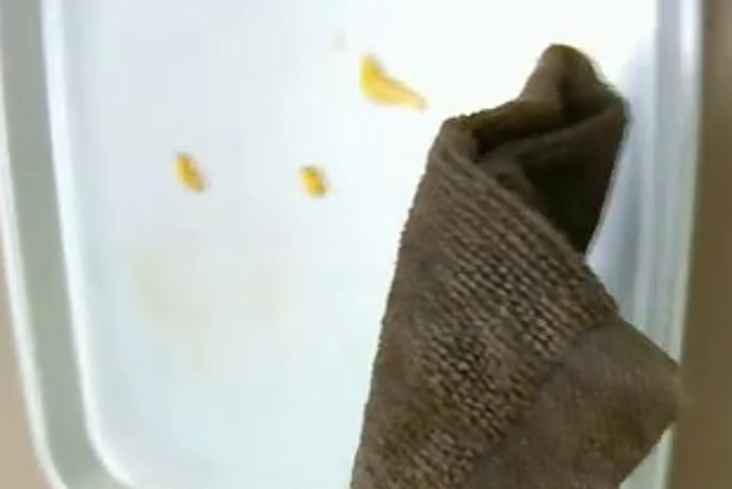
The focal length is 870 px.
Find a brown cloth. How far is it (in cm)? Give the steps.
Pixel: (518, 398)
Opposite edges: (380, 345), (677, 405)
Size in pixels = √((677 - 380)² + (405 - 345)²) = 303 px
Real size ≈ 3.8 cm
Distance from the camera = focal length × real size / size in pixels = 870 × 3.8 / 303 = 10.9 cm
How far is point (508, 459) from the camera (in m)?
0.101
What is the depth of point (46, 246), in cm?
39.4
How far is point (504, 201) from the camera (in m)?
0.105
